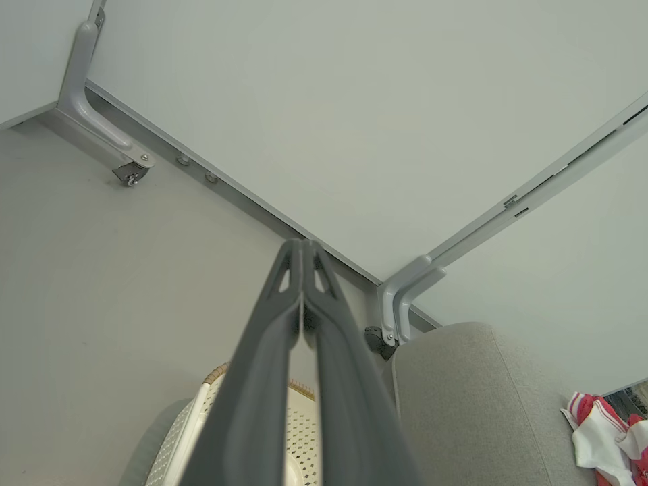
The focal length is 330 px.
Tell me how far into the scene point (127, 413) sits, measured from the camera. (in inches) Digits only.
17.7
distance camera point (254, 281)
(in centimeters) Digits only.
77.3
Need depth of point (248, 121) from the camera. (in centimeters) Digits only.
72.4
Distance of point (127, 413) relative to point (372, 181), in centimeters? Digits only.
66.9
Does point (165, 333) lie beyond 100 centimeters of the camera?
No.
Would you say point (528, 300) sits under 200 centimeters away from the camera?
Yes.
